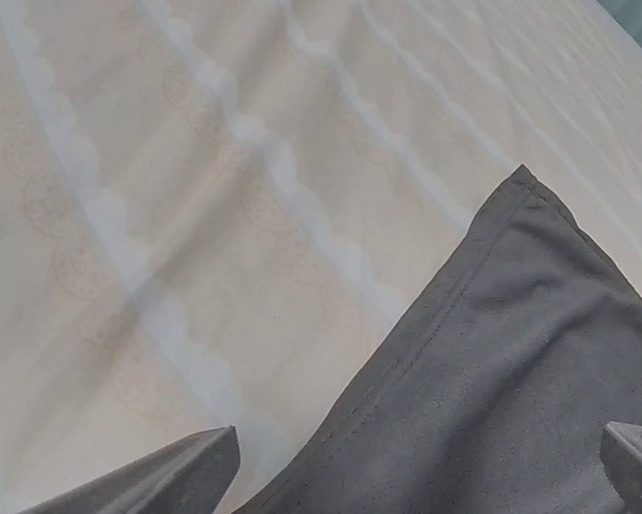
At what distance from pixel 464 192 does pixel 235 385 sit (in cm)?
16.3

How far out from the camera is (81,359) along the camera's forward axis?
0.126 m

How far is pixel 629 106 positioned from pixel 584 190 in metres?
0.326

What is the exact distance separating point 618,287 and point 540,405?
0.405 feet

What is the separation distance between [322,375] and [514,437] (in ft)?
0.300

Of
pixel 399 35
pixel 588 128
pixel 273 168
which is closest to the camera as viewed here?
pixel 273 168

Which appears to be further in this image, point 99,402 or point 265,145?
point 265,145

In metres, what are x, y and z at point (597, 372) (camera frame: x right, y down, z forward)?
(0.153, 0.069, 0.186)

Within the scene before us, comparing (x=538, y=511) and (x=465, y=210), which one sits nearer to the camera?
(x=538, y=511)

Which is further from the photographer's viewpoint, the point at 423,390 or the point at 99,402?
the point at 423,390

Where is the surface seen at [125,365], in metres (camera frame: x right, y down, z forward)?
(-0.066, 0.036, 0.130)

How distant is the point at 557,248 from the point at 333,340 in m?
0.158

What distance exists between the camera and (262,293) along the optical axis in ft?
0.513

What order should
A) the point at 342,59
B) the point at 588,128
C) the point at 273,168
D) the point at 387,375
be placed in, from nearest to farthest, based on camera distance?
the point at 387,375 → the point at 273,168 → the point at 342,59 → the point at 588,128

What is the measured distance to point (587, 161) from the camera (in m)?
0.300

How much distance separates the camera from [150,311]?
0.459 ft

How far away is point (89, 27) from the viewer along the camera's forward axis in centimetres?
18.5

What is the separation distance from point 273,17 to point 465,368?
232 mm

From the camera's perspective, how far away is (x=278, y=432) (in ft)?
0.445

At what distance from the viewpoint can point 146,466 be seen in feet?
0.254

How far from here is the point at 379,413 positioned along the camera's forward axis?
144 mm

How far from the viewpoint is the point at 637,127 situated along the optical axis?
0.413 meters

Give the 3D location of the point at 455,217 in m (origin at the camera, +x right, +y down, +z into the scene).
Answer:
(0.074, -0.022, 0.210)
